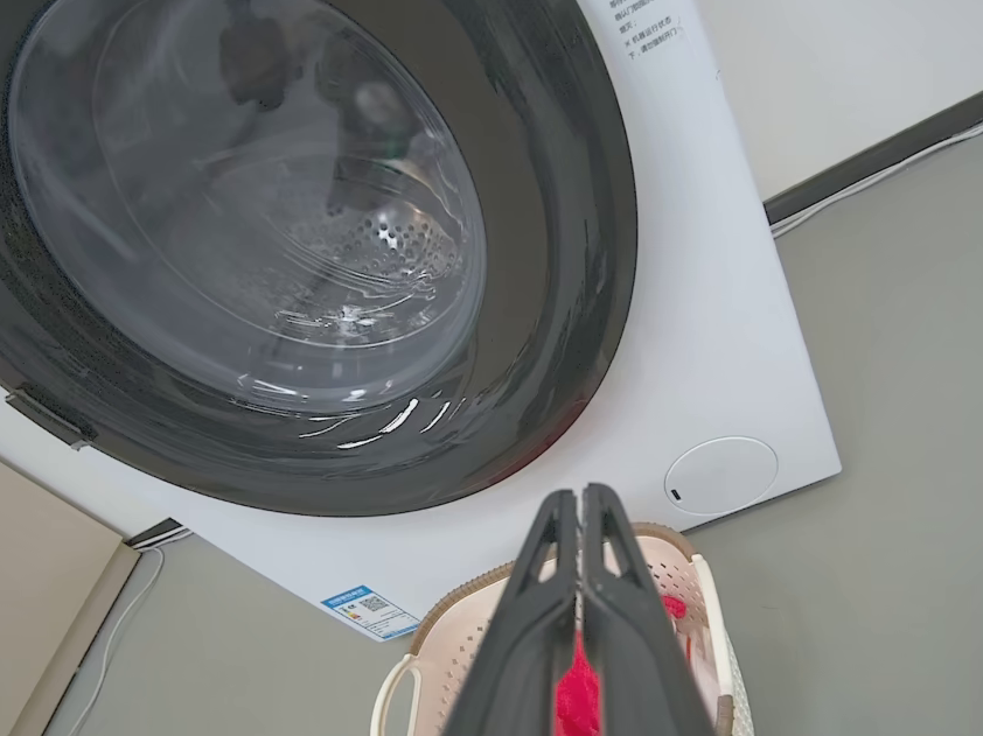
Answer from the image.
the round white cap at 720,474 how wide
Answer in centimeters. 11.9 cm
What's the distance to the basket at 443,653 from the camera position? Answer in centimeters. 56.6 cm
